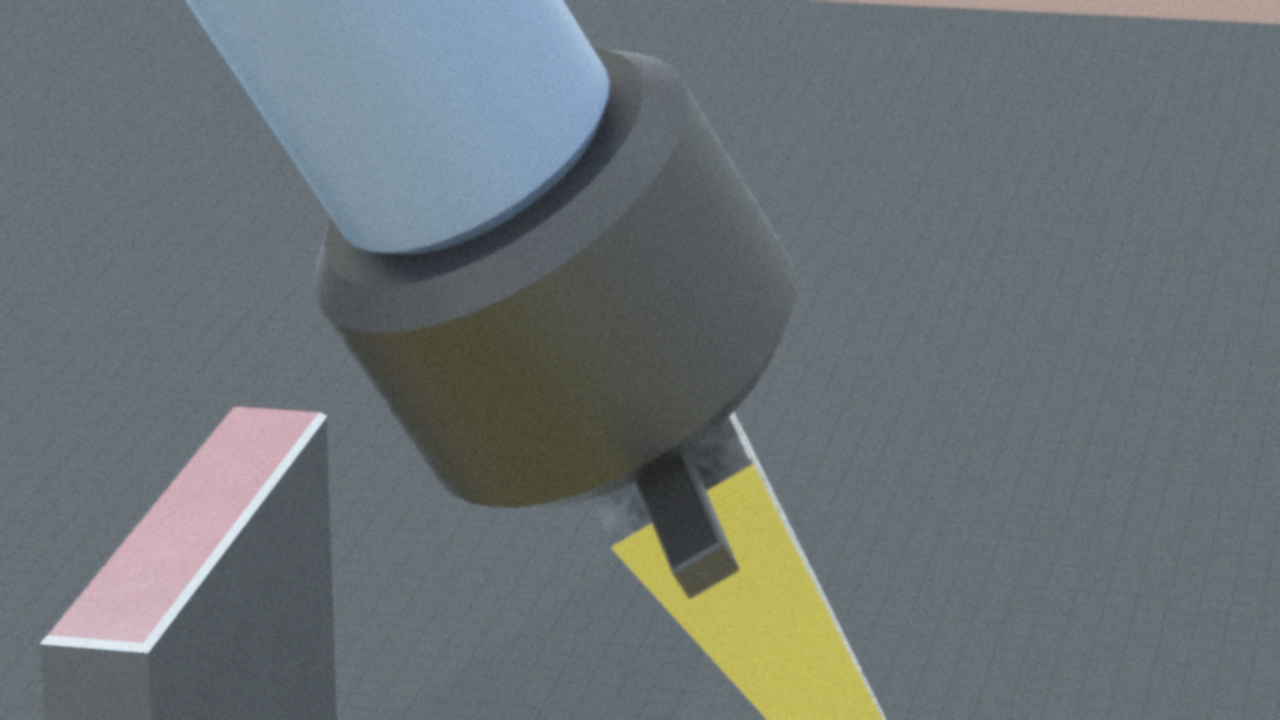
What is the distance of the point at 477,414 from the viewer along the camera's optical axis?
631 mm

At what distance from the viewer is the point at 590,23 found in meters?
5.107

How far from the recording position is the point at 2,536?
3.648m

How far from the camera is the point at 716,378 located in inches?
24.94

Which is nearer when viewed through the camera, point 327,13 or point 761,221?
point 327,13

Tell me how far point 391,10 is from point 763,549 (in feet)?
0.348

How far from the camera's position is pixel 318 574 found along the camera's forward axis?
3.038 m

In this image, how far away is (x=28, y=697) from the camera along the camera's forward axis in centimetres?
334.6

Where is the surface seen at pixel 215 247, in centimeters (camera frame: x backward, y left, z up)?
(-435.0, 42.9, 11.4)

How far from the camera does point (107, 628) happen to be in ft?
8.797

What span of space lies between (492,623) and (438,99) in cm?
287.4

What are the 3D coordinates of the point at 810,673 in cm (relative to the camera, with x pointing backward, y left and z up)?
(-67.1, -2.7, -4.9)

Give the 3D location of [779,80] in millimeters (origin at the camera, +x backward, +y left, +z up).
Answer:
(-4884, -158, 317)

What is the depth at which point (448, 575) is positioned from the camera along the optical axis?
140.33 inches

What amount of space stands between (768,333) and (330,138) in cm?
7.3

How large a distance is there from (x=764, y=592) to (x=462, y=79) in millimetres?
99

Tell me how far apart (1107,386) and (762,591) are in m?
3.334

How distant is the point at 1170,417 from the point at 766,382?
0.375 meters

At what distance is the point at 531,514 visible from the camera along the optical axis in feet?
12.095
